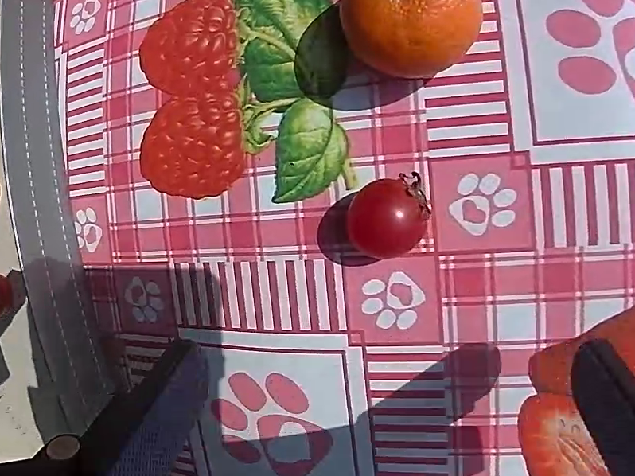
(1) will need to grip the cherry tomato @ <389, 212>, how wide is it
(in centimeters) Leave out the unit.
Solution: 2.4
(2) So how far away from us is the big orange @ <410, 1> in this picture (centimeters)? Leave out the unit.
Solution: 11.4
